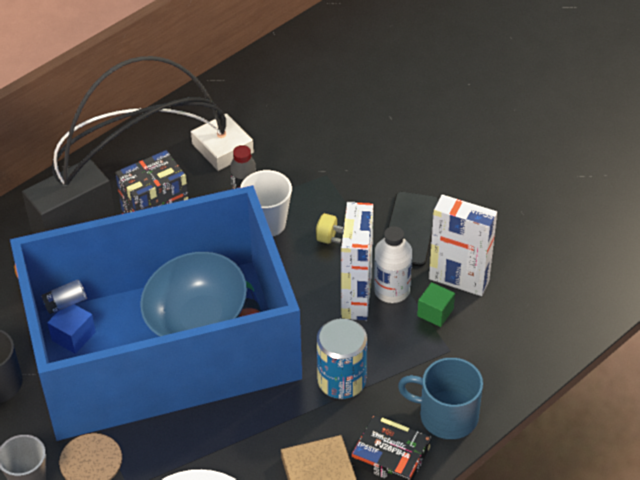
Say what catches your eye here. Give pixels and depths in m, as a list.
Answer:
- charger (328, 229): 2.414 m
- bottle (392, 266): 2.293 m

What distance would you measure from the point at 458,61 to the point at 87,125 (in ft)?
2.270

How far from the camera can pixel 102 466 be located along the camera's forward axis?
2162 millimetres

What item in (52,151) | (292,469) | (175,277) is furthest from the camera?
(52,151)

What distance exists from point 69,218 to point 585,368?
861 millimetres

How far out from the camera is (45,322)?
92.13 inches

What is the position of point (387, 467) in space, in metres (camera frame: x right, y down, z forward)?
(0.097, 0.327, 2.126)

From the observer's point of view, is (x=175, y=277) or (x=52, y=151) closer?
(x=175, y=277)

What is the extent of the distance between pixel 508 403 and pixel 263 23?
3.047 feet

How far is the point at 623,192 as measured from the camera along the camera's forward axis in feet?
8.246

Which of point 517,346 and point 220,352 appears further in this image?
point 517,346

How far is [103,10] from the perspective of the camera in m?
3.916

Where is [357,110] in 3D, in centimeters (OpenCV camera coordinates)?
(6.7, -23.2, 265.3)

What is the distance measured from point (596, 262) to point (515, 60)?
49.7cm

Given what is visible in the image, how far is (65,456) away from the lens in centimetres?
217.5

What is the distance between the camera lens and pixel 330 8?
2.837 m

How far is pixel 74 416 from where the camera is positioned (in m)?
2.167

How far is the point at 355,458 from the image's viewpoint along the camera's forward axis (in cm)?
214.7
